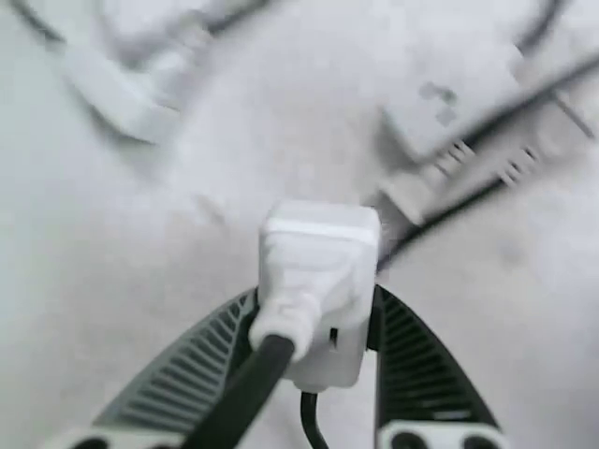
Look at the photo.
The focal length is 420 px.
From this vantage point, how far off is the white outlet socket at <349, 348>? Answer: 4.6 inches from the camera.
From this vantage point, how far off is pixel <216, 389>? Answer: 3.4 inches from the camera.
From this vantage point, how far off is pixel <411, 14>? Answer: 7.4 inches from the camera.
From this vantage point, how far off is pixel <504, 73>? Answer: 6.5 inches from the camera.
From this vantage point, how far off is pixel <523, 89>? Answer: 7.1 inches from the camera.
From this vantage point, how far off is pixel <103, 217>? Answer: 8.8 inches from the camera.
